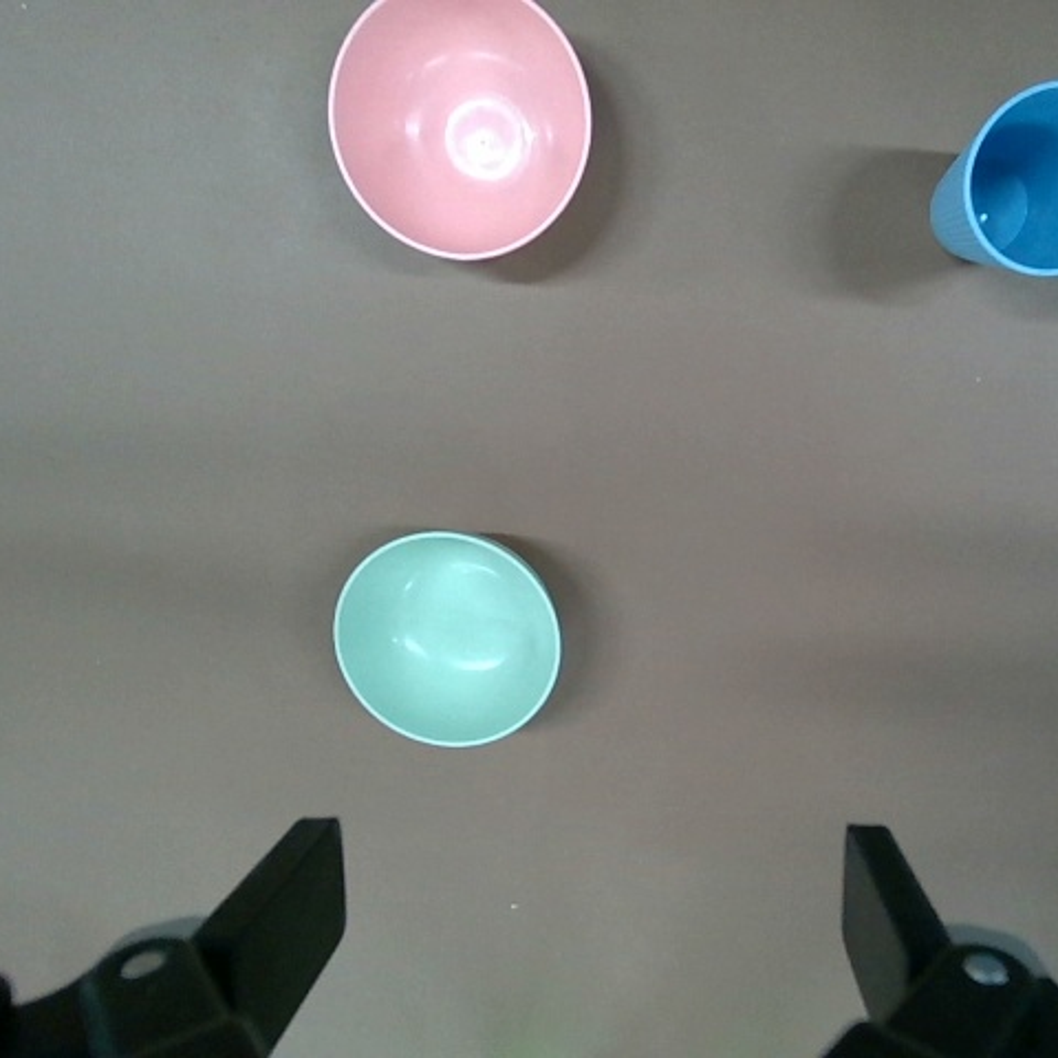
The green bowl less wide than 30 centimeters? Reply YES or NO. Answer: YES
